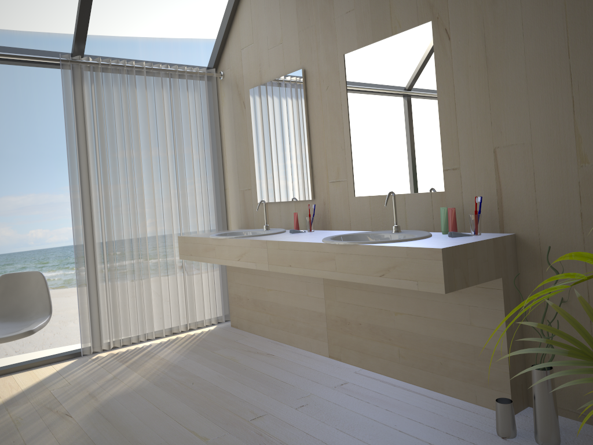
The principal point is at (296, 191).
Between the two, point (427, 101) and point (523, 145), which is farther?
point (427, 101)

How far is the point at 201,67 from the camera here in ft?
14.2

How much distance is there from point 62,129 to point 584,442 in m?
13.3

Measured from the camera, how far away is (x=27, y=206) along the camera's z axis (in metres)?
12.5

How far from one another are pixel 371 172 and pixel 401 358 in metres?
1.04

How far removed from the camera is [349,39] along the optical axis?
10.0 feet

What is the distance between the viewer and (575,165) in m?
2.07

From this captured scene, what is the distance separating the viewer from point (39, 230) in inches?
497

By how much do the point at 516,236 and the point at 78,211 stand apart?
2777 millimetres

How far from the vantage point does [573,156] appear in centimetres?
207

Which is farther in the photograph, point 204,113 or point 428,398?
point 204,113

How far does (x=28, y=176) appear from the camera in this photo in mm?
12544

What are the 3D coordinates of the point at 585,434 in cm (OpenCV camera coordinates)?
(113, 95, 201)

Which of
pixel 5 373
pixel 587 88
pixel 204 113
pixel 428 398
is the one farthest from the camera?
pixel 204 113

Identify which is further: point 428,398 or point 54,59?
point 54,59

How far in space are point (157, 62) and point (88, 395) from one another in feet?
8.17

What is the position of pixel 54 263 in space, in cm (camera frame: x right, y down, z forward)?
(-601, 178, 1274)

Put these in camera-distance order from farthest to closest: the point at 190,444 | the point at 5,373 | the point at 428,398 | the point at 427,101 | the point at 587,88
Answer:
the point at 5,373, the point at 427,101, the point at 428,398, the point at 190,444, the point at 587,88

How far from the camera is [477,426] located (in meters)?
2.14

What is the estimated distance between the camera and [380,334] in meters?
2.80

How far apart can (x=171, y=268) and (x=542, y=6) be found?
9.88 feet

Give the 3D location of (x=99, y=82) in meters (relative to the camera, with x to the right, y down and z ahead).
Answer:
(-1.41, -0.78, 3.67)

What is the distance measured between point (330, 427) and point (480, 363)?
731 mm
